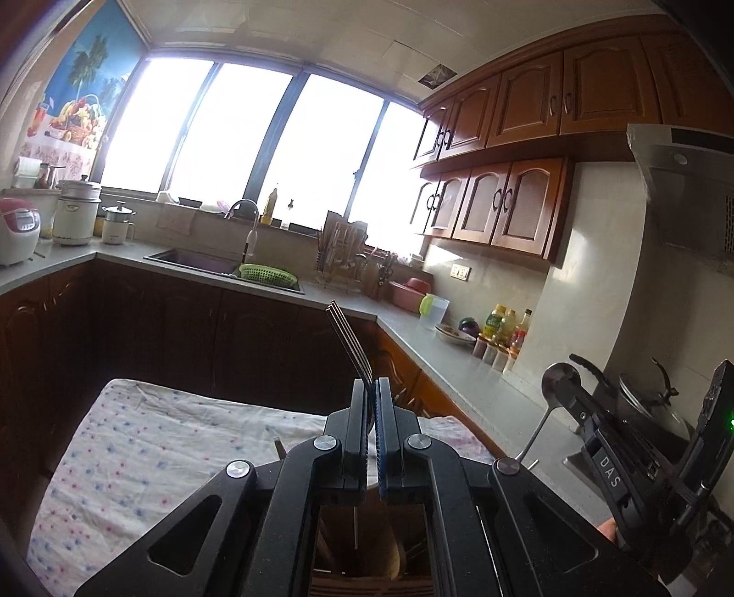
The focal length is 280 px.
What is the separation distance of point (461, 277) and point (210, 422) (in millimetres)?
1707

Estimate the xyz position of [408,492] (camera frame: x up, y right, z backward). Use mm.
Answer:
(-48, 11, -66)

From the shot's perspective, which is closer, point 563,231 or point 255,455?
point 255,455

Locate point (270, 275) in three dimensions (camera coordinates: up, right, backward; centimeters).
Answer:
(16.7, -47.0, -134.7)

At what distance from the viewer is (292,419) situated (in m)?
0.491

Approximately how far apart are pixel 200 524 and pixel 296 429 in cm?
45.5

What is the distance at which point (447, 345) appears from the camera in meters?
1.224

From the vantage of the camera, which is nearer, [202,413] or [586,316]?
[202,413]

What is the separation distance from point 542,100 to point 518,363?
109.3 cm

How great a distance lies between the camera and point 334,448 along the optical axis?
76mm

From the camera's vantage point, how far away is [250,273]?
4.342 ft

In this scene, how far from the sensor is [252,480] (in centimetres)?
6.3

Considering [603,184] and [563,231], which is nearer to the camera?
[603,184]

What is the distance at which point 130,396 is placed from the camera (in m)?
0.363

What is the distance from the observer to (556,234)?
33.75 inches

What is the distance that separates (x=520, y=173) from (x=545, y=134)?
10.24 inches

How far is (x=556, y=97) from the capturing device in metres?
0.726
